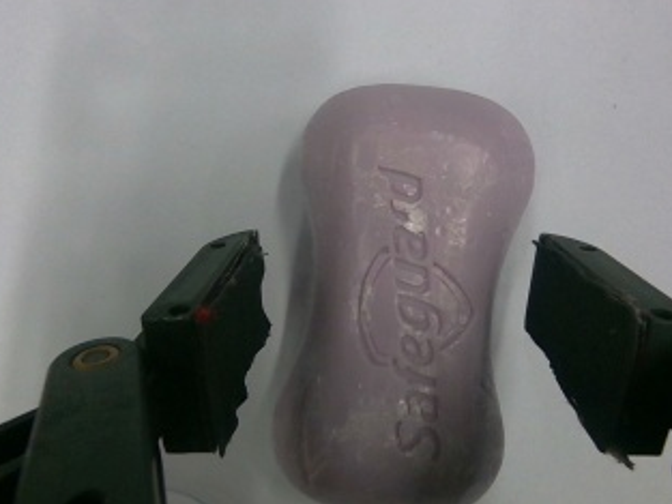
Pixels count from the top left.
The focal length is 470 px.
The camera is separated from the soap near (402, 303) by 0.090m.
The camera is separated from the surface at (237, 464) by 0.124m.
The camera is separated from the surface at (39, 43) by 0.124m.
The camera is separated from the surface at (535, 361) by 0.119m.
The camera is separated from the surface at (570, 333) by 0.082m.
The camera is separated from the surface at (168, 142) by 0.123m.
